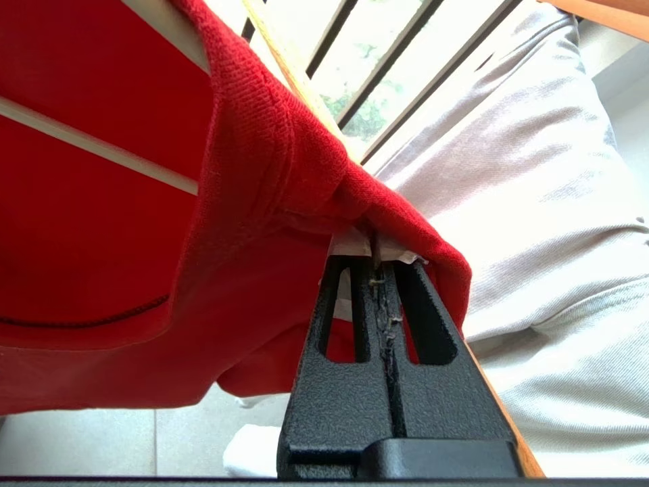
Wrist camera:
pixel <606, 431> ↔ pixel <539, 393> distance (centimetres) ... 3.4
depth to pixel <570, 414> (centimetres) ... 22.0
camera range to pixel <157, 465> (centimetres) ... 95.0
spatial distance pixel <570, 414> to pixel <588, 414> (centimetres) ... 0.8
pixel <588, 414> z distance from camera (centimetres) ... 21.6
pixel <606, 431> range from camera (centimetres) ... 21.0
